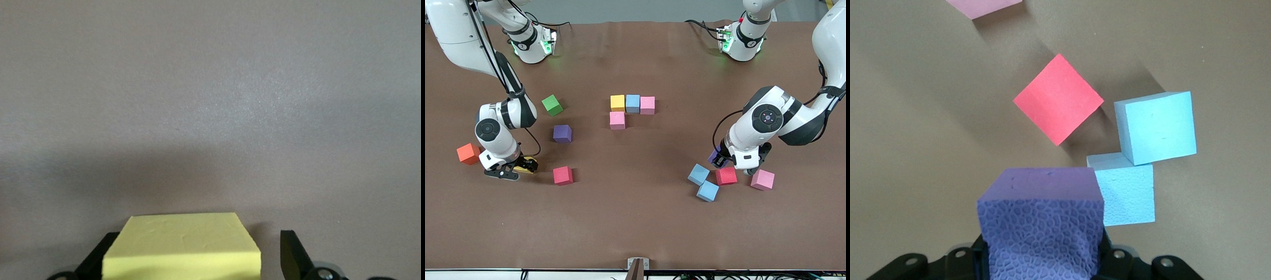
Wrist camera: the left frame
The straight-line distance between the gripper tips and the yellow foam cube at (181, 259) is 58 millimetres.
